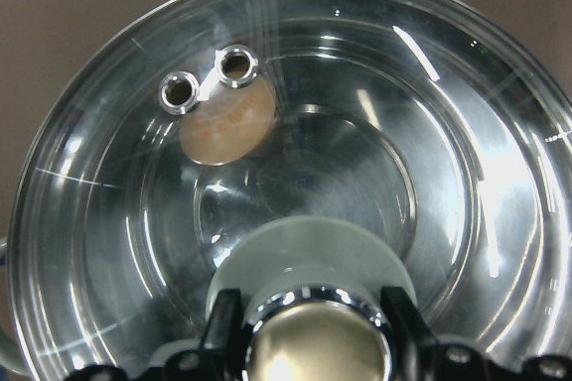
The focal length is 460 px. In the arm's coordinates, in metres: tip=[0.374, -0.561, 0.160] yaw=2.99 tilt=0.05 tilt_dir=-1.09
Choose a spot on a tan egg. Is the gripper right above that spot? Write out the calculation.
Tan egg: pixel (227, 126)
Spot straight below the gripper: (310, 316)
Error right in the image: about -0.039 m
Error up in the image: about 0.066 m
Image right, in the arm's axes = (cos(yaw), sin(yaw)) = (cos(2.99), sin(2.99)) = (-0.989, 0.151)
Image up, in the arm's axes = (-sin(yaw), cos(yaw)) = (-0.151, -0.989)
Move = error right * image right + error up * image up = -0.039 * (-0.989, 0.151) + 0.066 * (-0.151, -0.989) = (0.029, -0.071) m
Goal = tip + move = (0.374, -0.561) + (0.029, -0.071) = (0.403, -0.632) m
Length of the move = sqrt(0.029^2 + (-0.071)^2) = 0.077 m
Lined up (within 0.02 m)? 0.077 >= 0.02, so no
